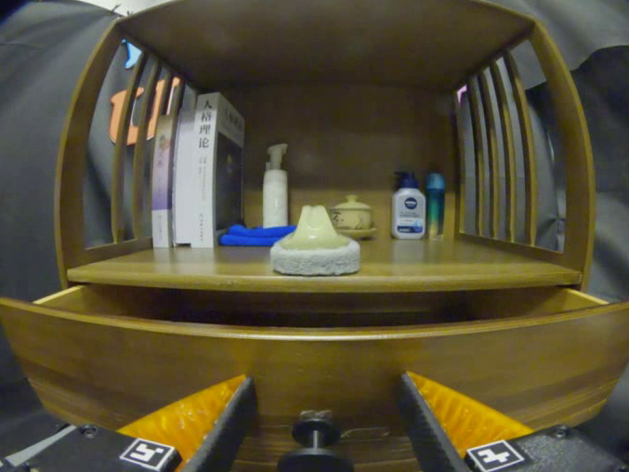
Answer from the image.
How do the drawer at 325,365 and the countertop at 325,275 compare, which is closer to the camera?
drawer

What's the depth of the blue cloth at 253,234 in this frame? (Unit: mm) Leave out the unit.
431

Does the gap between the lens and the point at 111,137 exceed 1600 mm? Write 1 for yes and 0 for no.
0

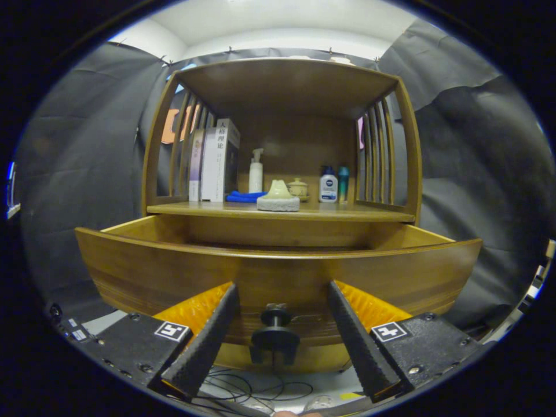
How do the countertop at 362,216 and the white pump bottle at 255,172 compare, which is closer to the camera?
countertop

What's the depth of the small lidded pot at 297,187 in this frame? (Unit: mm) Leave out the unit.
567

Does the gap between the lens and the point at 178,101 exceed 500 mm? Write 1 for yes and 0 for no.
1

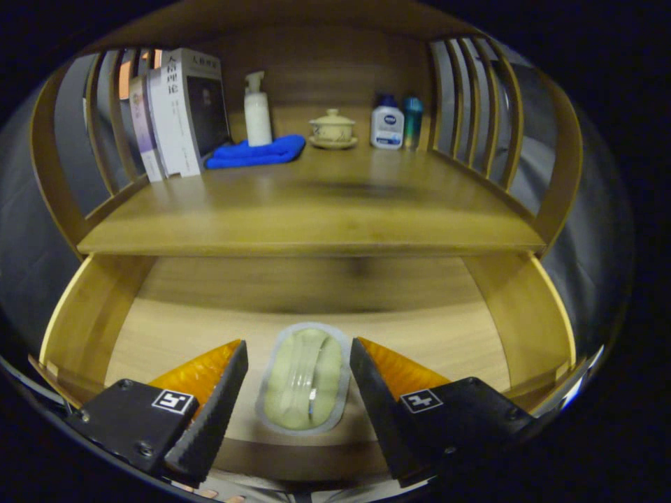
How do the point at 340,304 and the point at 212,365 compare, which is closer to the camera?
point at 212,365

What's the depth of the open drawer at 177,328 in this frame? (Unit: mm) Leave out the unit.
195

Does the gap between the lens and the point at 193,187 exceed 170 mm? Write 1 for yes and 0 for no.
1

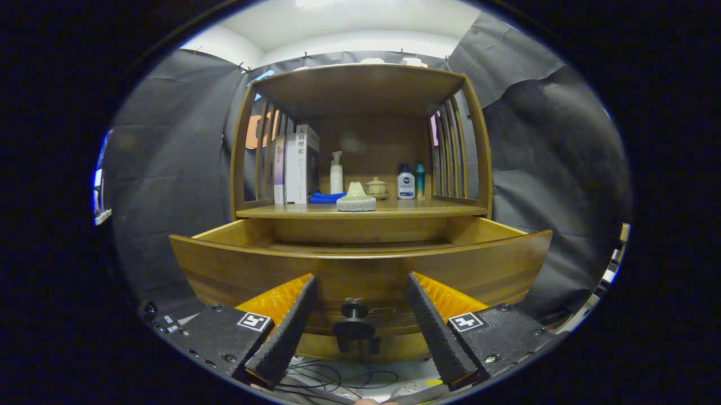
How do the point at 359,87 and the drawer at 360,264 compare, which is closer to the camera?
drawer at 360,264

What's the depth of the point at 223,185 in this frame? (Unit: mm) Leave out the unit.
910

Does the gap between the lens and the point at 459,165 exceed 610 mm? Write 1 for yes and 0 for no.
0

